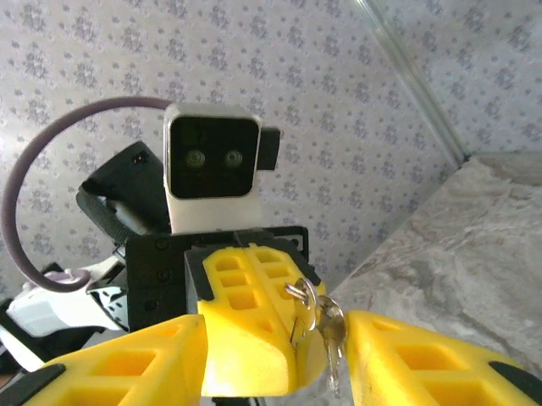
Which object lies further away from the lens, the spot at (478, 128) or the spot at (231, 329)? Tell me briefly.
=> The spot at (478, 128), it's more distant.
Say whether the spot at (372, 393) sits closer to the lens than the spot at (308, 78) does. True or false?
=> true
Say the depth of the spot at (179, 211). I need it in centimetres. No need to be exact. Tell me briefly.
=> That's 16cm.
